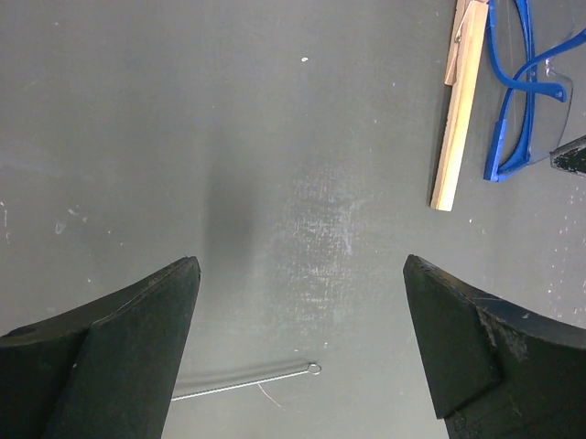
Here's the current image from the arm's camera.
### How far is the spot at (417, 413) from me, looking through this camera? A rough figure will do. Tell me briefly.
Looks like 28 cm.

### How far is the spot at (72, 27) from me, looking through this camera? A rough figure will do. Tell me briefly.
Looks like 18 cm.

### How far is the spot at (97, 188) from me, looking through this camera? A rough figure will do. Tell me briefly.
Looks like 19 cm.

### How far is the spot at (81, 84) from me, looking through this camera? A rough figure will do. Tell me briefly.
Looks like 18 cm.

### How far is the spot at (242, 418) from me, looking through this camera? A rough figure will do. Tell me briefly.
Looks like 23 cm.

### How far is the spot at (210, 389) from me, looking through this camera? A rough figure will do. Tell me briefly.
Looks like 22 cm.

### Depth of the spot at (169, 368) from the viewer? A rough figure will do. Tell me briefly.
12 cm.

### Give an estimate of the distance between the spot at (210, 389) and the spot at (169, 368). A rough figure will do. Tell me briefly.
Looks like 12 cm.

